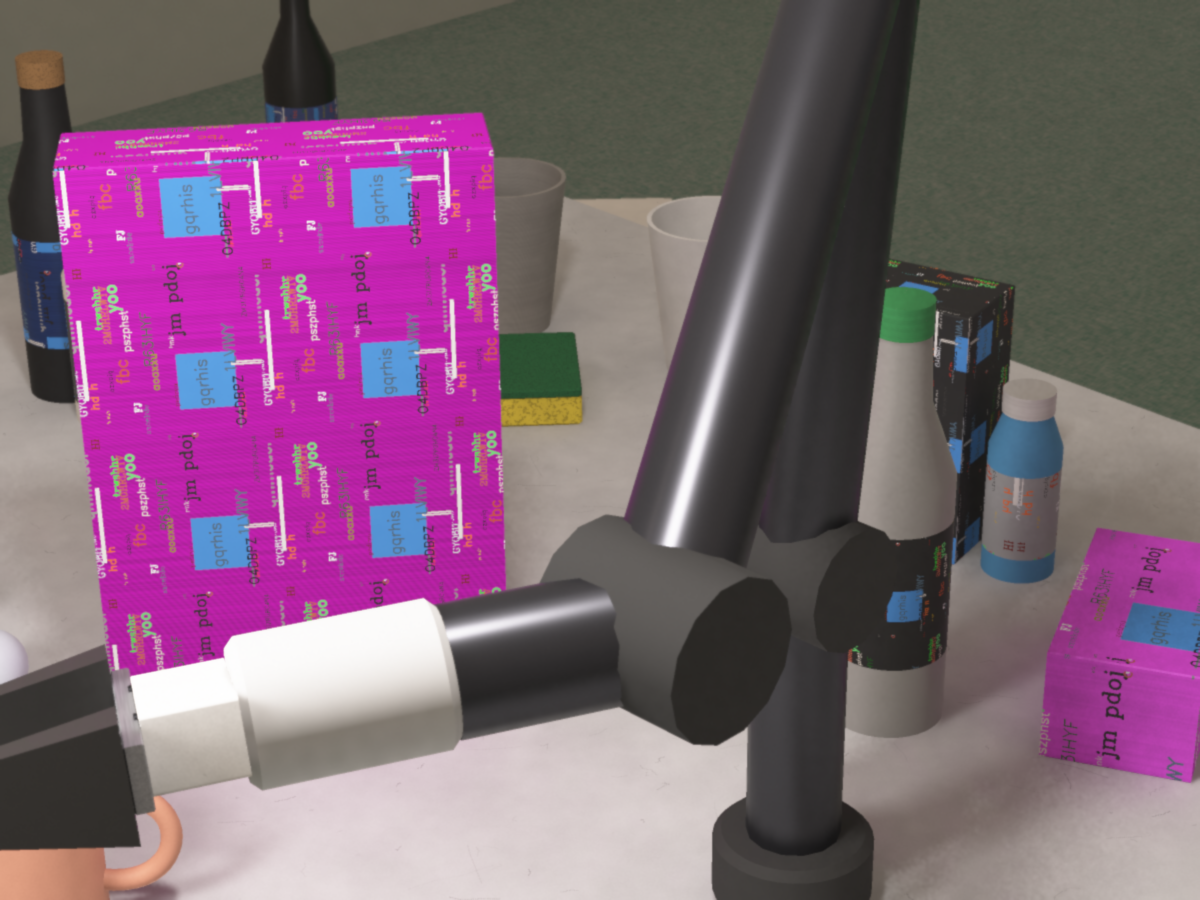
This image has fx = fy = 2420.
Query: farther from camera: the sponge @ x=539, y=379 or the bottle @ x=914, y=522?
Result: The sponge sits farther back.
Query: farther from camera: the surface at x=790, y=750 or the surface at x=1029, y=544?
Result: The surface at x=1029, y=544 sits farther back.
Query: farther from camera: the surface at x=160, y=347 or the surface at x=572, y=190?
Result: The surface at x=572, y=190 sits farther back.
Query: farther from camera: the box @ x=283, y=372 or the surface at x=525, y=434?
Result: The surface at x=525, y=434 sits farther back.
